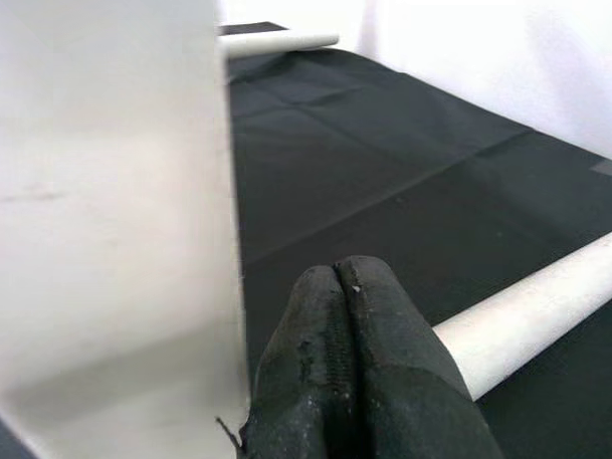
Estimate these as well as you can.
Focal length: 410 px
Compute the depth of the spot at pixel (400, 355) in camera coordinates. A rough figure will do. roughly 6 centimeters
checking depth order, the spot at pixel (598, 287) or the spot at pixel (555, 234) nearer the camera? the spot at pixel (598, 287)
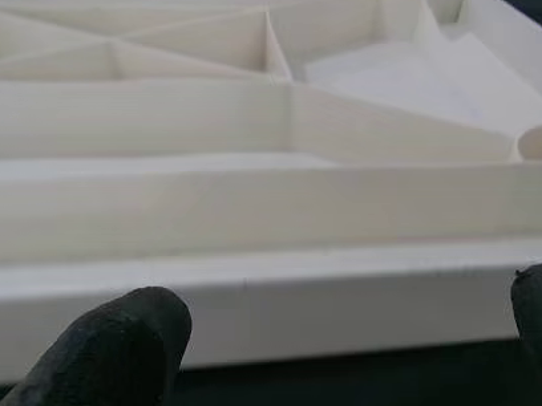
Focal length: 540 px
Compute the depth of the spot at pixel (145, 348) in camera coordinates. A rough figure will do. roughly 8 centimeters
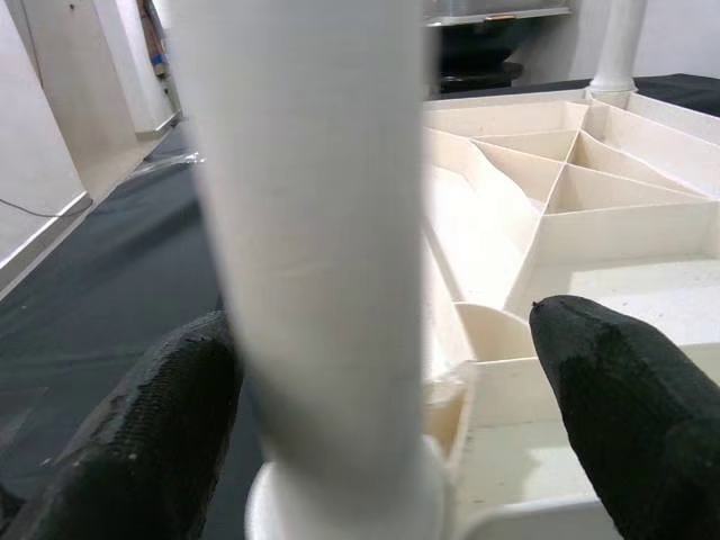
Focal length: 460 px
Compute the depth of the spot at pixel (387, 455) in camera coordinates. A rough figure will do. roughly 9 centimeters
